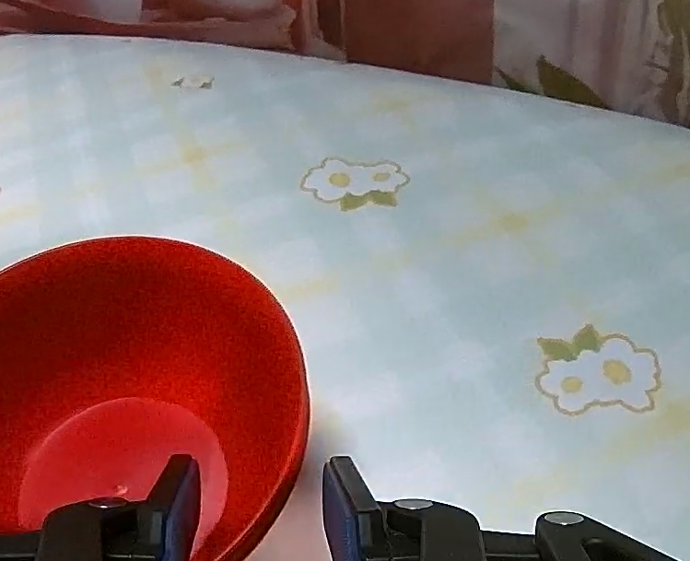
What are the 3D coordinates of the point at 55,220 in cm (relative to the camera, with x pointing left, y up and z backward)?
(13.3, 2.9, -30.0)

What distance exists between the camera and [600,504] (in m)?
0.19

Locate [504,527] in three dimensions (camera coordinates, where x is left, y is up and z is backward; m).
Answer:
(-0.048, -0.071, -0.190)

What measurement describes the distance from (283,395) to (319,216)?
0.481ft

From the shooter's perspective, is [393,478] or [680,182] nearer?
[393,478]

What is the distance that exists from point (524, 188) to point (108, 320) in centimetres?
19.6

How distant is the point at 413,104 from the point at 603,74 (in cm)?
14.8

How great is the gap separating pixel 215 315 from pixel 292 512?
0.205 ft

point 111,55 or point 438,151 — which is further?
point 111,55

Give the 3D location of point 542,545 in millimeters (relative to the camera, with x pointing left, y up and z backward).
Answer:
(-27, -35, -85)

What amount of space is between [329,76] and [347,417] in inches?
9.12

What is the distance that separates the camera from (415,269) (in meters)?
0.27

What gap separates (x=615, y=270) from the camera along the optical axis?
0.865 ft

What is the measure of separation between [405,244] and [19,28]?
0.52m

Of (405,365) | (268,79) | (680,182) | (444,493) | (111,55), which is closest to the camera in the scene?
(444,493)

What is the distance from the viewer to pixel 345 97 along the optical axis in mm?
366

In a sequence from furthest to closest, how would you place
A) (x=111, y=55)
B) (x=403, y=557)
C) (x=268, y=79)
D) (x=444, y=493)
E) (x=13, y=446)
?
(x=111, y=55) > (x=268, y=79) > (x=444, y=493) > (x=13, y=446) > (x=403, y=557)

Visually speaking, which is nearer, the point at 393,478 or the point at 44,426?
the point at 44,426

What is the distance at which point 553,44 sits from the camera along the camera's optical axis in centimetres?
41.5

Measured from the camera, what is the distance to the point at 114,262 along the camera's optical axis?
17.8cm

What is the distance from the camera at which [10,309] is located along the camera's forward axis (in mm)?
171

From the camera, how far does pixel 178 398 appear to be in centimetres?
18.6

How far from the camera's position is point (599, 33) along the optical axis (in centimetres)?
39.4
